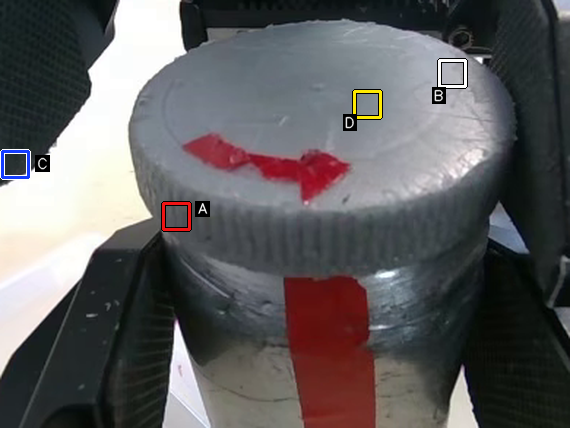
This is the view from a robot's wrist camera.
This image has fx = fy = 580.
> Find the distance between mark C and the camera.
approximately 0.083 metres
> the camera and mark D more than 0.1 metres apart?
no
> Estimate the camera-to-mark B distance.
approximately 0.072 metres
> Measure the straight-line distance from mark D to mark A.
approximately 0.026 metres
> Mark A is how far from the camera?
approximately 0.062 metres
